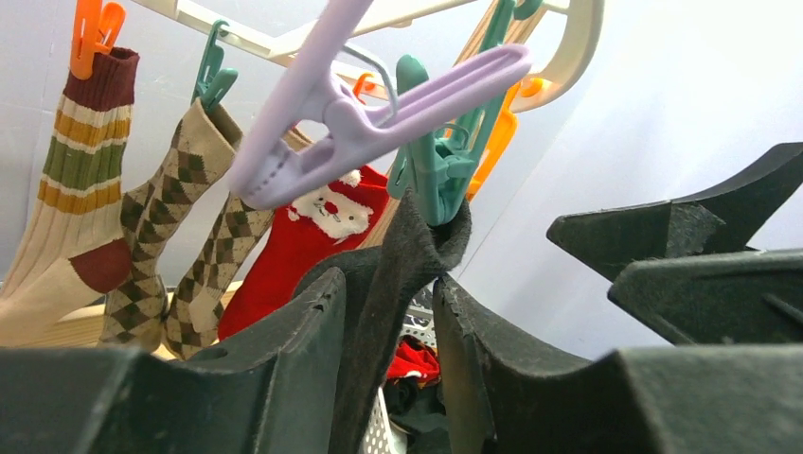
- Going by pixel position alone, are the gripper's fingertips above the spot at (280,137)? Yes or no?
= No
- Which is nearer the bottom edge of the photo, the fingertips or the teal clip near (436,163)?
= The fingertips
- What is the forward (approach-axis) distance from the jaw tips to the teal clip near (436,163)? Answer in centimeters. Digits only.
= 1.6
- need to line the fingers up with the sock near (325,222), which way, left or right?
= left
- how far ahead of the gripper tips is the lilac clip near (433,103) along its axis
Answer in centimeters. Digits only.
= 1.0
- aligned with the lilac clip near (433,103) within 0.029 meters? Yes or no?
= No
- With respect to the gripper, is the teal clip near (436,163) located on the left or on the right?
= right
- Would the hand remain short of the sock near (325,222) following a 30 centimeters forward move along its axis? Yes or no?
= No
